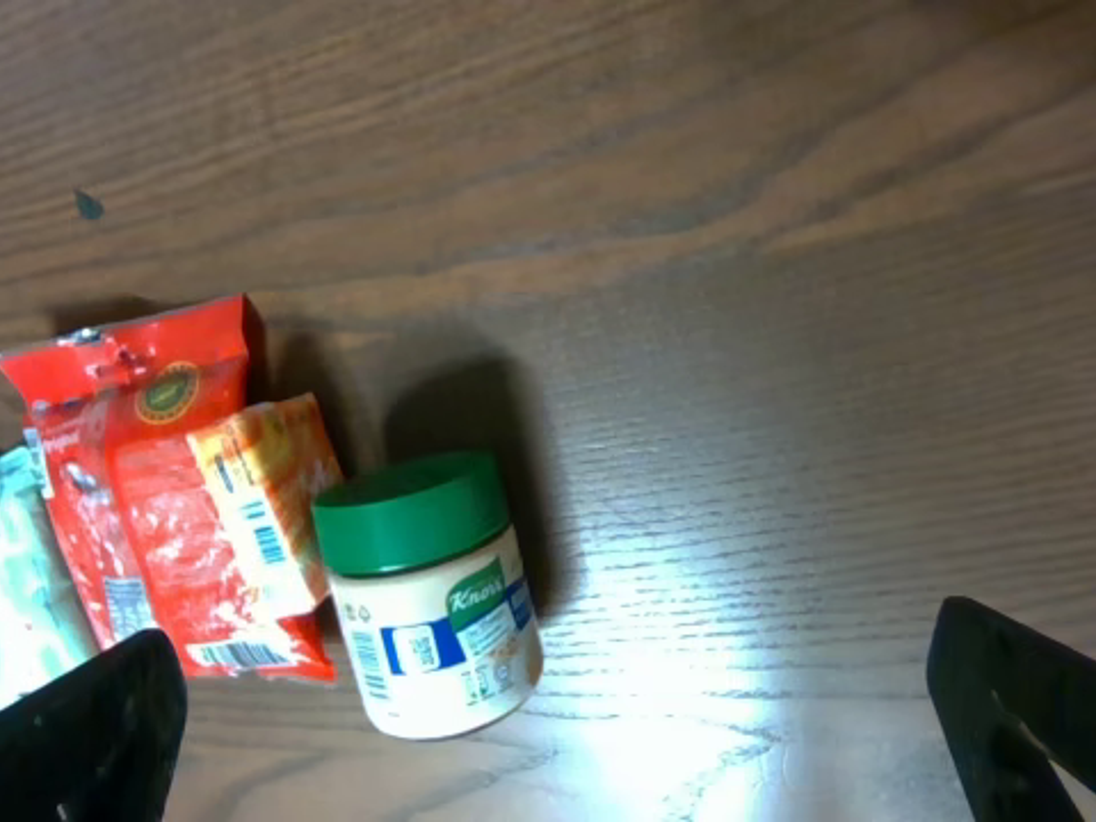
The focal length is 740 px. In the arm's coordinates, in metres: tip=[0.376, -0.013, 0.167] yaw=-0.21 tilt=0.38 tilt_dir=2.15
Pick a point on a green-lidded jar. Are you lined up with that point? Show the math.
Green-lidded jar: at (414, 526)
Spot straight below the gripper: (675, 427)
Offset right in the picture ≈ -0.074 m
Offset up in the picture ≈ -0.024 m
Picture right, in the arm's axes = (cos(yaw), sin(yaw)) = (cos(-0.21), sin(-0.21)) = (0.978, -0.208)
Picture up, in the arm's axes = (-sin(yaw), cos(yaw)) = (0.208, 0.978)
Move = offset right × picture right + offset up × picture up = -0.074 × (0.978, -0.208) + (-0.024) × (0.208, 0.978) = (-0.077, -0.008) m
New position = tip + move = (0.376, -0.013) + (-0.077, -0.008) = (0.299, -0.021) m
Length of the move = √((-0.077)² + (-0.008)²) = 0.077 m
Lined up (within 0.02 m)? 0.077 ≥ 0.02, so no
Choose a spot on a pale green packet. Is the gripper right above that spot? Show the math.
Pale green packet: at (7, 606)
Spot straight below the gripper: (675, 427)
Offset right in the picture ≈ -0.302 m
Offset up in the picture ≈ -0.097 m
Picture right, in the arm's axes = (cos(yaw), sin(yaw)) = (cos(-0.21), sin(-0.21)) = (0.978, -0.208)
Picture up, in the arm's axes = (-sin(yaw), cos(yaw)) = (0.208, 0.978)
Move = offset right × picture right + offset up × picture up = -0.302 × (0.978, -0.208) + (-0.097) × (0.208, 0.978) = (-0.316, -0.032) m
New position = tip + move = (0.376, -0.013) + (-0.316, -0.032) = (0.060, -0.045) m
Length of the move = √((-0.316)² + (-0.032)²) = 0.318 m
Lined up (within 0.02 m)? 0.318 ≥ 0.02, so no
